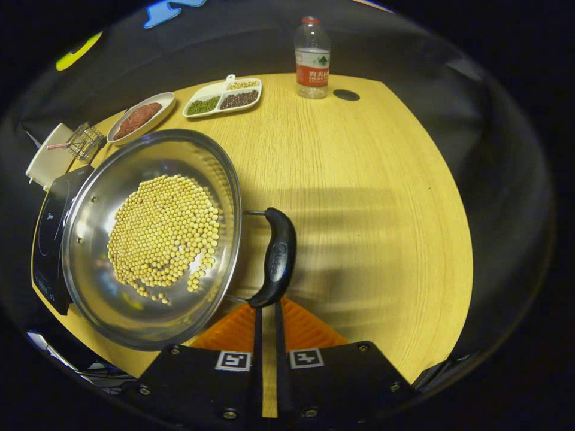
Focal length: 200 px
<question>Tell me the distance from the viewpoint to the shallow stainless-steel pot seen at (150, 239).
Options: 31.0 centimeters | 12.1 centimeters | 19.4 centimeters</question>
<answer>19.4 centimeters</answer>
<question>Tell me the distance from the viewpoint to point (274, 107).
Options: 30.5 centimeters | 66.7 centimeters</question>
<answer>30.5 centimeters</answer>
<question>Tell me the distance from the viewpoint to point (135, 267).
Options: 8.6 centimeters | 4.2 centimeters | 2.0 centimeters | 17.6 centimeters</question>
<answer>17.6 centimeters</answer>
<question>Tell me the distance from the viewpoint to point (424, 174).
Options: 12.9 centimeters | 23.2 centimeters</question>
<answer>23.2 centimeters</answer>
